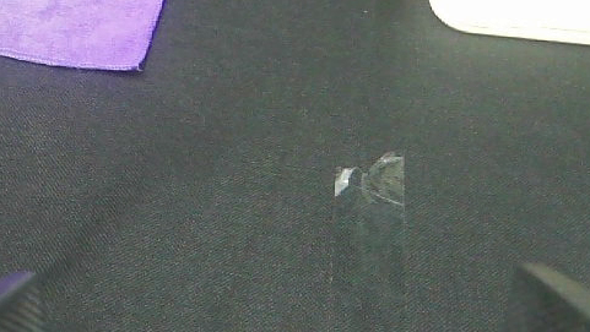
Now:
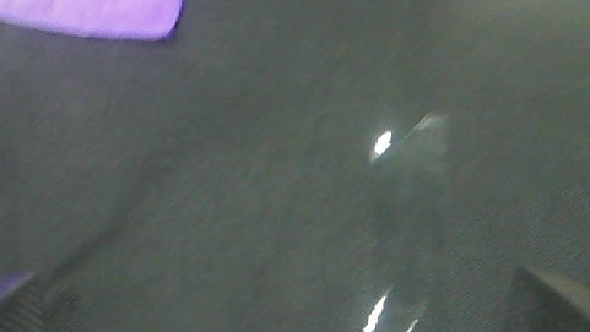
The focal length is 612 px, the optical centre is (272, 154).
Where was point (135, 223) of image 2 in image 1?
[91, 254]
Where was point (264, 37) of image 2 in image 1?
[230, 73]
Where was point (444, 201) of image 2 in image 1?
[404, 236]
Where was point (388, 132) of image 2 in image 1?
[350, 167]
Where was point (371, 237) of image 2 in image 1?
[331, 271]
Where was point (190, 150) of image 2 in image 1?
[152, 181]
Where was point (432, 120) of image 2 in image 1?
[393, 156]
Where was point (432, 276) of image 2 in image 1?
[391, 311]
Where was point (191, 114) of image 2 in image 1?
[155, 146]
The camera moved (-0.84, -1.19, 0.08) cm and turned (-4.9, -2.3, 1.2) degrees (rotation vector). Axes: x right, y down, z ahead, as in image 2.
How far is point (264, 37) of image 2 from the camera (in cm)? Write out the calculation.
Same point in image 1: (230, 73)
Lens distortion: small
With the camera's turn undone = (230, 73) rotated by (4.9, 2.3, -1.2) degrees = (252, 20)
Disparity in y = 20 - 37 = -17 px
Pixels from centre = 20 - 154 = -134 px
Depth = (focal length * move down - pixels from centre * move ahead) / disparity = (612 * (-1.19) - (-134) * 0.08) / (-17) = (-728.28 - (-10.72)) / (-17) = -717.56 / (-17) = 42.2 cm
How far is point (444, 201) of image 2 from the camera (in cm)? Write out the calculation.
Same point in image 1: (404, 236)
Lens distortion: small
With the camera's turn undone = (404, 236) rotated by (4.9, 2.3, -1.2) degrees = (430, 181)
Disparity in y = 181 - 201 = -20 px
Pixels from centre = 181 - 154 = 27 px
Depth = (focal length * move down - pixels from centre * move ahead) / disparity = (612 * (-1.19) - 27 * 0.08) / (-20) = (-728.28 - 2.16) / (-20) = -730.44 / (-20) = 36.5 cm
